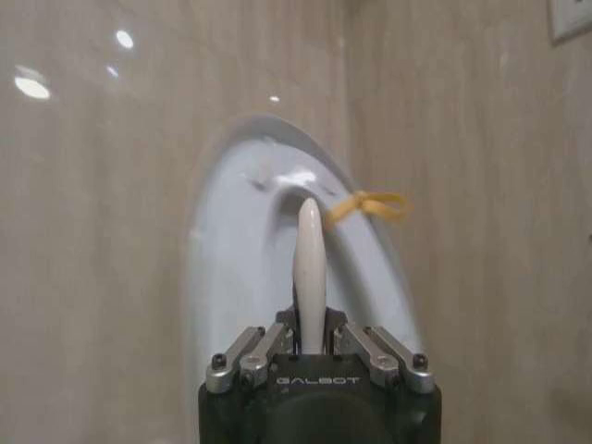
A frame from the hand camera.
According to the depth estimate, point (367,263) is forty-three centimetres from the camera.
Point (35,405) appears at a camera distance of thirty-six centimetres.
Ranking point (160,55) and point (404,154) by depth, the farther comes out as point (404,154).
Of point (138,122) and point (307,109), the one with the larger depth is point (307,109).
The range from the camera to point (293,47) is eighty centimetres.
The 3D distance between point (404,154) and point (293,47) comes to thirty-seven centimetres.
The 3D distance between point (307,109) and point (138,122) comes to forty-five centimetres.
